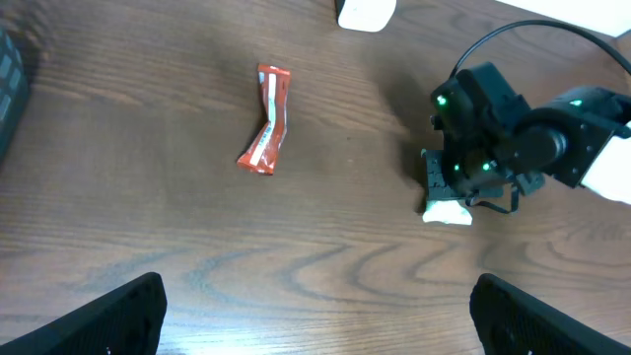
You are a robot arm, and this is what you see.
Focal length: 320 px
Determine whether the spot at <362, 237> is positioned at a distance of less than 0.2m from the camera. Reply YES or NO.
NO

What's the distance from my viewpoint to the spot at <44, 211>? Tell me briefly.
Its depth is about 0.356m.

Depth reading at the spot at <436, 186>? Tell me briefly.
Estimated at 0.425m.

